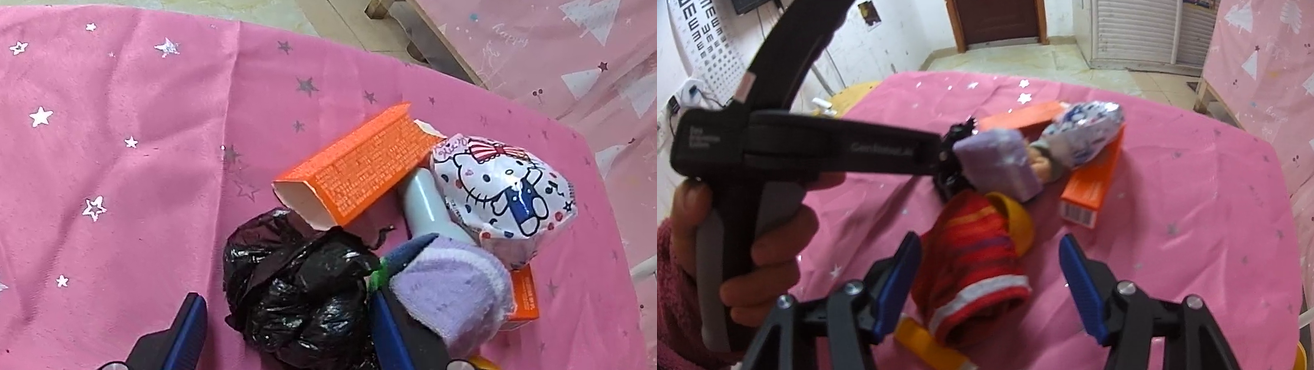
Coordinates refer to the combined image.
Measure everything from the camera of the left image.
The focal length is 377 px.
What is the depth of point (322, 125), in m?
0.183
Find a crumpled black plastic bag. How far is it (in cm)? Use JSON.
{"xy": [307, 297], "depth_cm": 11.0}
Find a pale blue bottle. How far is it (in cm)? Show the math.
Location: (429, 213)
Edges: (408, 230), (446, 207)
Span in the image = √((446 - 408)² + (230 - 207)²) = 44 px
True span ≈ 1.9 cm
Depth = focal length · true span / span in the image = 377 · 1.9 / 44 = 16.3 cm
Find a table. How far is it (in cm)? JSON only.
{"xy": [39, 169], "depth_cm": 13.0}
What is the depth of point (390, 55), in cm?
150.6
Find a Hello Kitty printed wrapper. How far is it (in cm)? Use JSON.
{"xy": [504, 194], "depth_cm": 13.6}
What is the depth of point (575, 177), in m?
0.253
